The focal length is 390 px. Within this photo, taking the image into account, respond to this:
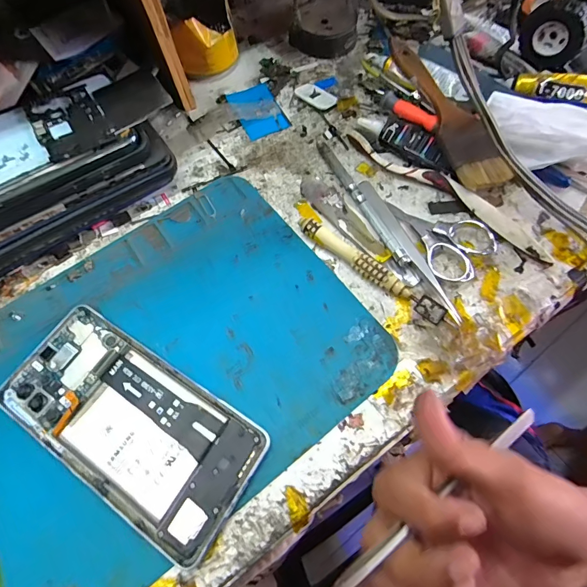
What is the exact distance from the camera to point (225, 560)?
8.48 inches

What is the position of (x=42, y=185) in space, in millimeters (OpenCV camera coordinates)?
(-154, -68, 238)

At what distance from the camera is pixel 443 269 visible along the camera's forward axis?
271mm

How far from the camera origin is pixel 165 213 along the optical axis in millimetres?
301

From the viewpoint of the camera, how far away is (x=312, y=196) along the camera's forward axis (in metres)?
0.296

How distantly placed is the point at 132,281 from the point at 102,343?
4.7 centimetres

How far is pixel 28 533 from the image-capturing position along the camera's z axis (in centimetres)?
22.8

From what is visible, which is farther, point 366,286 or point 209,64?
point 209,64

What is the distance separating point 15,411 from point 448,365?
26.2cm

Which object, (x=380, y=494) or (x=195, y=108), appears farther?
(x=195, y=108)

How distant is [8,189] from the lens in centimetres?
23.2

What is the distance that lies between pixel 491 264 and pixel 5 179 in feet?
1.048

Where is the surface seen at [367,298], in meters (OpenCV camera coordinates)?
(0.050, 0.002, 0.265)

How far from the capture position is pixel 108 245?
292 mm

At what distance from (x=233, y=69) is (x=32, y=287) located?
0.262 meters

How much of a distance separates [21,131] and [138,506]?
241 mm

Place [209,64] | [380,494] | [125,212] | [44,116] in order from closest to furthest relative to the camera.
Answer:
1. [380,494]
2. [44,116]
3. [125,212]
4. [209,64]

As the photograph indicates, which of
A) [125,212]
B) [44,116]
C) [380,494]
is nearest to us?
[380,494]

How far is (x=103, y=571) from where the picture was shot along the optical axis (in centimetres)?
21.7

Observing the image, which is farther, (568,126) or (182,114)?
(182,114)

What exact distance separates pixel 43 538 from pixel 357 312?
0.709 ft

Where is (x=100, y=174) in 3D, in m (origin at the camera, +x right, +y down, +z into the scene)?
(-0.128, -0.080, 0.255)

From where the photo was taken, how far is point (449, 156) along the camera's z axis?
0.916 ft
